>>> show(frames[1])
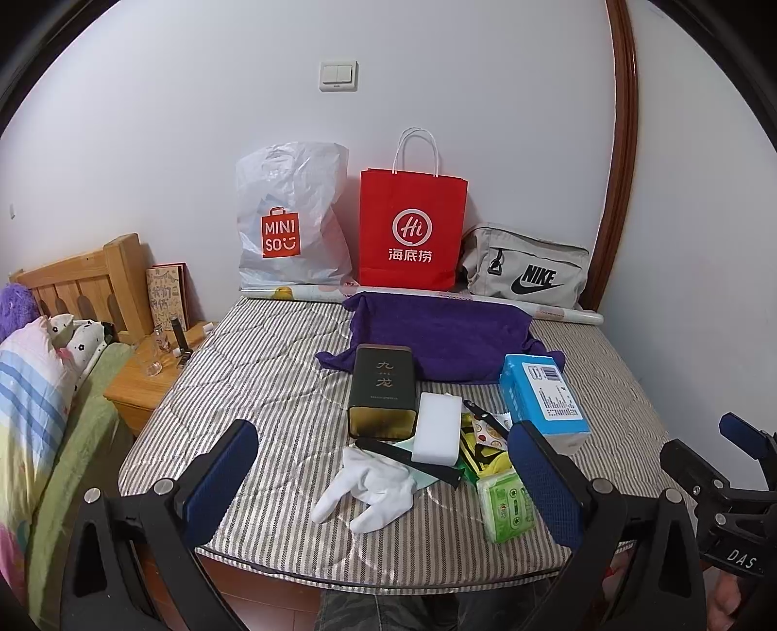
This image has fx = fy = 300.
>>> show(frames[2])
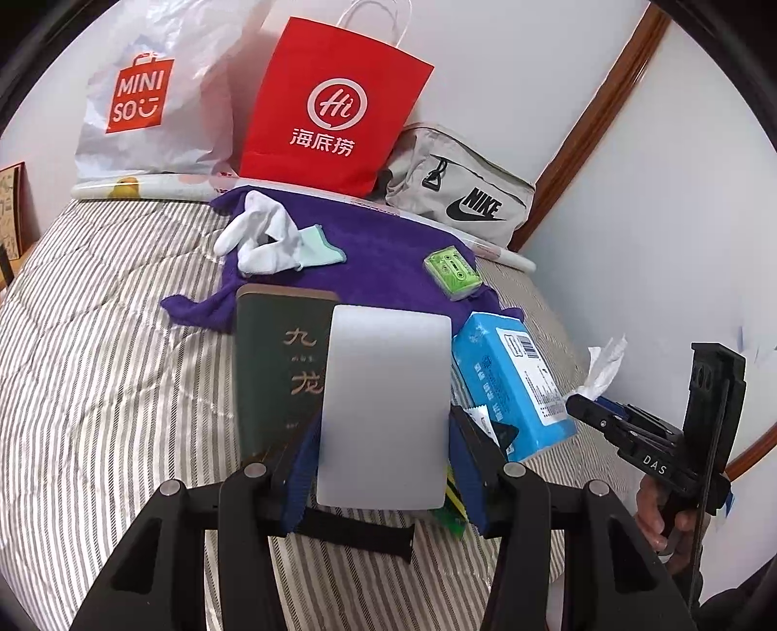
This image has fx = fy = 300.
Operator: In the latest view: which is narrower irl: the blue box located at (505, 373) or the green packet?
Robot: The green packet.
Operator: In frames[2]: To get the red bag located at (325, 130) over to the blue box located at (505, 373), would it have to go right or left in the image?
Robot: Right.
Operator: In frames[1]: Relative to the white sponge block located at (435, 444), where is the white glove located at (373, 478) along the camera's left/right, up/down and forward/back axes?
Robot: 6.6 cm left, 3.3 cm down and 1.5 cm back.
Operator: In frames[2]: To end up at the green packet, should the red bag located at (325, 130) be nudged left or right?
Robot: Right.
